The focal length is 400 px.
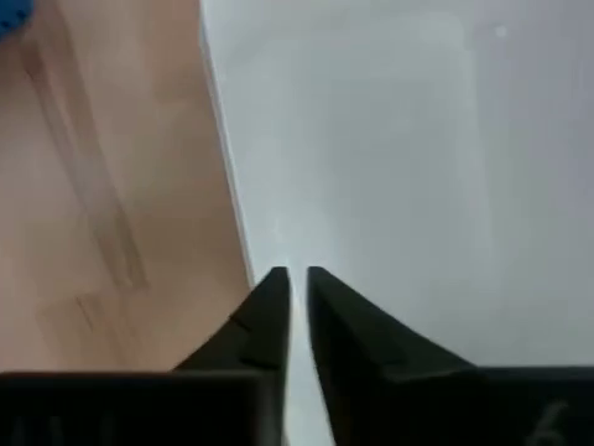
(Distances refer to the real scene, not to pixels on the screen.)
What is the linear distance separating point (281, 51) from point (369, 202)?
0.288 ft

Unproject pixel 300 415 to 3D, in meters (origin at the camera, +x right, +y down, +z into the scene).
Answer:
(0.001, 0.104, 0.220)

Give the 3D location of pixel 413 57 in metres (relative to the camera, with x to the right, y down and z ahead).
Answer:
(0.060, -0.085, 0.214)

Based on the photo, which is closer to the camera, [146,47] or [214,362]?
[214,362]

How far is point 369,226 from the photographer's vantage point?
0.218 m

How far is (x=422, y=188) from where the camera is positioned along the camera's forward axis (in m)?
0.223

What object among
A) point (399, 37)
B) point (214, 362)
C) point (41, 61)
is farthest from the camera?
point (399, 37)

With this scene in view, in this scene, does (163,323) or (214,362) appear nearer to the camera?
(214,362)

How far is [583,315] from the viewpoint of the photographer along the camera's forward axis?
25.8 cm

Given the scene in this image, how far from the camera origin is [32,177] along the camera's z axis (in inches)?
7.13

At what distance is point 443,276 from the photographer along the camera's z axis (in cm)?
23.2

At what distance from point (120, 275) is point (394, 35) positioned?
0.601 feet

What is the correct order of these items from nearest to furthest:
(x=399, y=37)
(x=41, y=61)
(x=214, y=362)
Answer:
1. (x=214, y=362)
2. (x=41, y=61)
3. (x=399, y=37)

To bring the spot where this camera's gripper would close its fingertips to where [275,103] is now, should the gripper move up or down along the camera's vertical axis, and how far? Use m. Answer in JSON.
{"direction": "up", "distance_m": 0.078}

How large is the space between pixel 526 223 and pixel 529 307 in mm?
50

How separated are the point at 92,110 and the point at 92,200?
42 mm

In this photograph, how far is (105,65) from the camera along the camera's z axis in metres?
0.185

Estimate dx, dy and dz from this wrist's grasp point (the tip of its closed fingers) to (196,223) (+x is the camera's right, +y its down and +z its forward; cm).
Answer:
(-5.4, -1.8, 9.3)

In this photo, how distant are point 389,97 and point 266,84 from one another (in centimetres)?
6.4

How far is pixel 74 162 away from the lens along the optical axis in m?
0.185

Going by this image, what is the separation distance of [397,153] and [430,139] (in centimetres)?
2.0

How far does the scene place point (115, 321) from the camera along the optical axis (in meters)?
0.196

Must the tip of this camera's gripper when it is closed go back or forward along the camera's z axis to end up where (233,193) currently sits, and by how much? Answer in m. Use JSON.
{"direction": "forward", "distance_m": 0.095}

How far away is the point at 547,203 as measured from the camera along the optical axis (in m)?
0.244

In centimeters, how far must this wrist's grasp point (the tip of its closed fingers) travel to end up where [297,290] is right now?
10.1

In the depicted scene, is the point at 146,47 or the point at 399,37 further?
the point at 399,37

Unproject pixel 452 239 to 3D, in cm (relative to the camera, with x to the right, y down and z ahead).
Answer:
(8.5, 0.9, 23.1)
